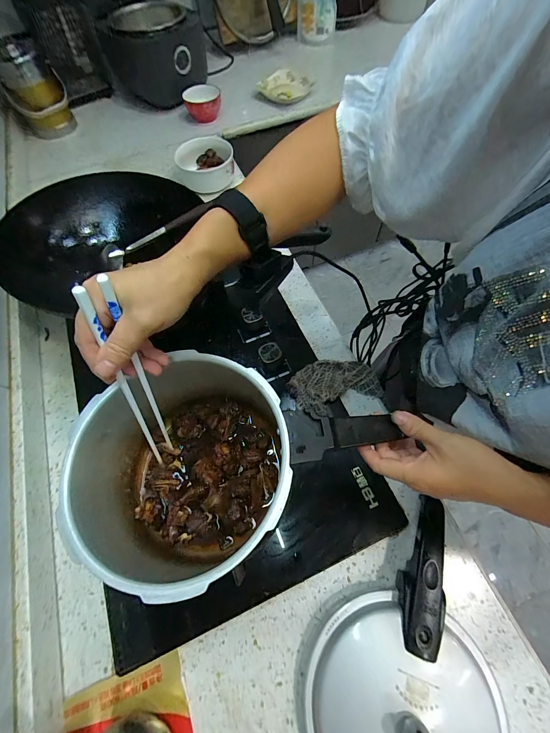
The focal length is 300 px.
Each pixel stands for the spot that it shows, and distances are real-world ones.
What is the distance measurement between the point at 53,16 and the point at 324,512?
1.352 metres

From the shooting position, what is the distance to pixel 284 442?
282 millimetres

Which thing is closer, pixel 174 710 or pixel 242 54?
pixel 174 710

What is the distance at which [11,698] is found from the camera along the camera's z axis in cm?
32.9

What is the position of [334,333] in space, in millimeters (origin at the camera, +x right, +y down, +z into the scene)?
(116, -66, 582)

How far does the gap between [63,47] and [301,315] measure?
1093mm

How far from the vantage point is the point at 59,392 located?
0.542 meters

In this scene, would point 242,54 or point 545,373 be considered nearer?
point 545,373

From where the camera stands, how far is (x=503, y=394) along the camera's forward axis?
0.266 metres

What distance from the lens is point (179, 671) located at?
14.77 inches

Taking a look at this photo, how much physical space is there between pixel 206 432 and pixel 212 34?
140.7 cm

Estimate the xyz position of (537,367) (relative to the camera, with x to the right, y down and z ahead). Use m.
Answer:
(0.216, 0.001, 0.244)

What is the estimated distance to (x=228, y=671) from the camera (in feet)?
1.231

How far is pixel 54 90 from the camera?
812 millimetres

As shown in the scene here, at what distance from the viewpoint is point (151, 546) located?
34.3 centimetres

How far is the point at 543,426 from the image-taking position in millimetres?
235

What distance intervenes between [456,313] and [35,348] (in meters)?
0.691

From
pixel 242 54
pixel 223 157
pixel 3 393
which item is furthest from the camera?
pixel 242 54

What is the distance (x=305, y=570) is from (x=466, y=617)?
215mm

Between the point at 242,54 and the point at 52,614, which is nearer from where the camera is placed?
the point at 52,614

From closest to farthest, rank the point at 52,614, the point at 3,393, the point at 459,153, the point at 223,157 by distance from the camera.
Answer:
the point at 459,153
the point at 52,614
the point at 3,393
the point at 223,157

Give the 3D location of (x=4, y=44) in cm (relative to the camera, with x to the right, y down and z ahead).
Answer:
(-64.9, -77.3, 71.2)

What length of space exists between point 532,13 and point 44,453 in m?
0.713
